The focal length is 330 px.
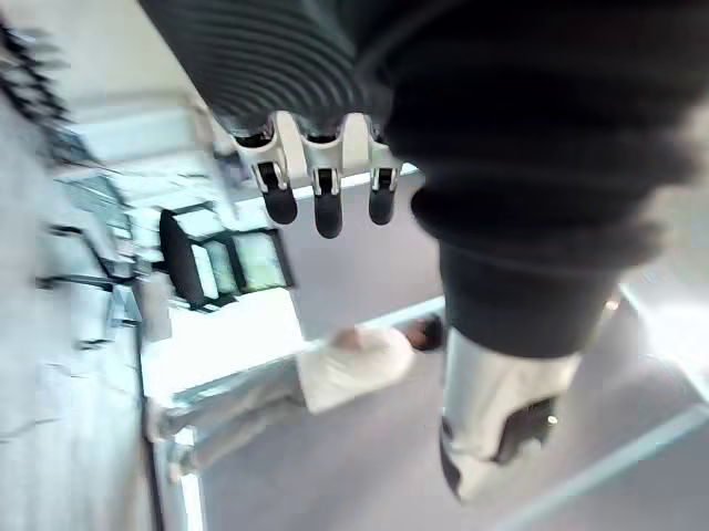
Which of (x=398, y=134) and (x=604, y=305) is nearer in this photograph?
(x=398, y=134)

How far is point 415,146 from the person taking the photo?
7.6cm

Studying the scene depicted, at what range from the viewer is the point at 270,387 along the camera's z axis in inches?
58.06

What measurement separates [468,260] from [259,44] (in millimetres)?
107

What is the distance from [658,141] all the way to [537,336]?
102 mm

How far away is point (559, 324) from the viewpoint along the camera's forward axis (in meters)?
0.14

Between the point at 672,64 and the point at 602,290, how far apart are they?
3.86 inches

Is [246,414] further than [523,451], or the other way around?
[246,414]

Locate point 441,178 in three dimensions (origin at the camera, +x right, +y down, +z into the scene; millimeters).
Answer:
(20, -25, 85)

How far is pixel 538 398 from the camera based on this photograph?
0.570ft

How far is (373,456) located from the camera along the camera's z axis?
1.70 meters

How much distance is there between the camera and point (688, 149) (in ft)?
0.20

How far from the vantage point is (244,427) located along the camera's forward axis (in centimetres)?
148.2

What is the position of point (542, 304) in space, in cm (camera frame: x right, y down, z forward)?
(7.3, 1.1, 13.7)

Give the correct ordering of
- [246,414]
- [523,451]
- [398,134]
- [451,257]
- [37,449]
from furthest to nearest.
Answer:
[246,414] → [37,449] → [523,451] → [451,257] → [398,134]

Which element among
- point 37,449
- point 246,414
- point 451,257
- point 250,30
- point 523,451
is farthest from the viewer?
point 246,414

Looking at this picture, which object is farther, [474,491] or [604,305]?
[474,491]

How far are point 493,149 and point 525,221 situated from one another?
23 mm

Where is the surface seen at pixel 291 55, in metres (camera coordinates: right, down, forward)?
(-0.011, -0.034, 0.052)

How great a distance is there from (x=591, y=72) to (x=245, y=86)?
0.06 metres

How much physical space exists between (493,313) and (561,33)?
0.11m

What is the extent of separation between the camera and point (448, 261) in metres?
0.14

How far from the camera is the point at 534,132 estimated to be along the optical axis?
68mm
